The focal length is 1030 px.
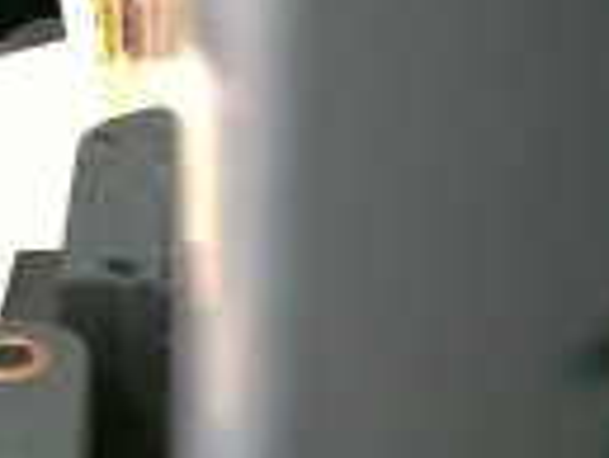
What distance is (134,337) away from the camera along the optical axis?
0.09 m

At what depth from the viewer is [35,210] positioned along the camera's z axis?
1.451ft

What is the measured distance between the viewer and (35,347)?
3.29 inches

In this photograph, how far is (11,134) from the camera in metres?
0.50
